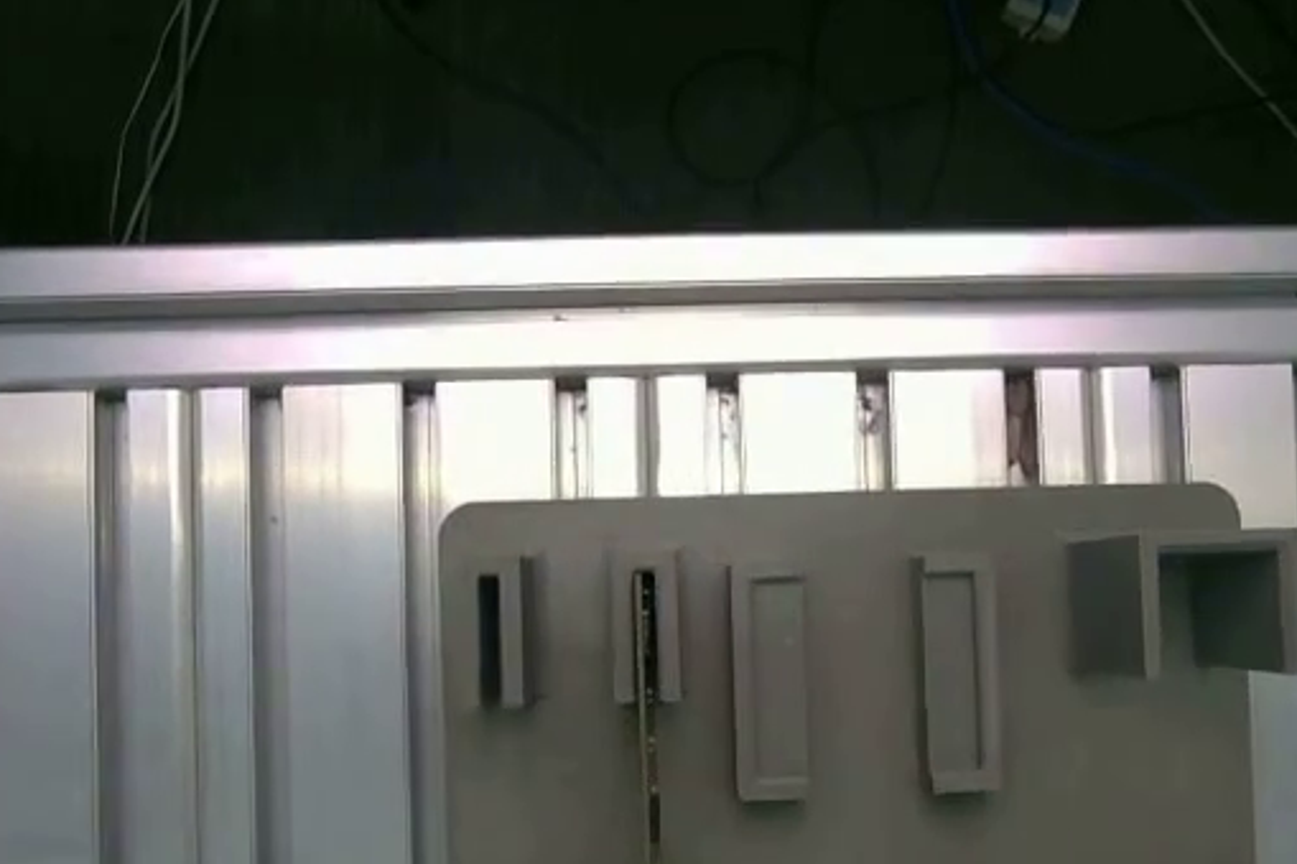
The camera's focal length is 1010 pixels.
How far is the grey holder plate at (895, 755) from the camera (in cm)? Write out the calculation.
Actual size ≈ 20.6 cm
Edge pixels: (451, 812), (1250, 788)
Apparent size = √((1250 − 451)² + (812 − 788)²) = 799 px
Depth = focal length × actual size / apparent size = 1010 × 20.6 / 799 = 26.0 cm
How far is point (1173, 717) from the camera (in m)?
0.260
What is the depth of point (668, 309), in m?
0.268
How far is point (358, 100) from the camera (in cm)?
109.9
